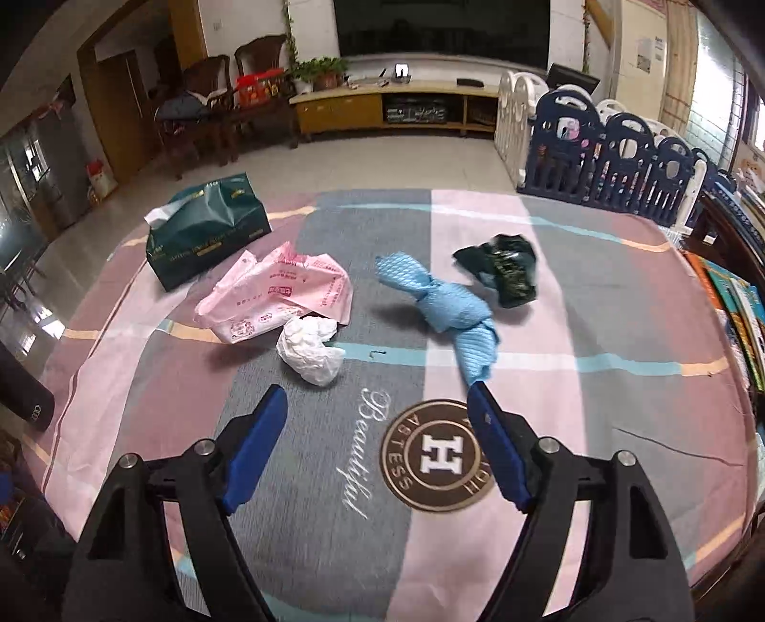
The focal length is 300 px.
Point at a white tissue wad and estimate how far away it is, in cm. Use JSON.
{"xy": [310, 352], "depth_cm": 20.1}
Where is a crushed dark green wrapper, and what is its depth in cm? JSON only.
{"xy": [507, 273], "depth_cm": 22.2}
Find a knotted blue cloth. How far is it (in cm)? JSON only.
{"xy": [449, 311], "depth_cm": 21.8}
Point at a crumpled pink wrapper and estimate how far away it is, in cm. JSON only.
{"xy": [281, 297], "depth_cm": 23.9}
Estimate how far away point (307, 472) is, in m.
0.172
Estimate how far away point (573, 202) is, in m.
1.217
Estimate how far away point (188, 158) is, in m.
2.149
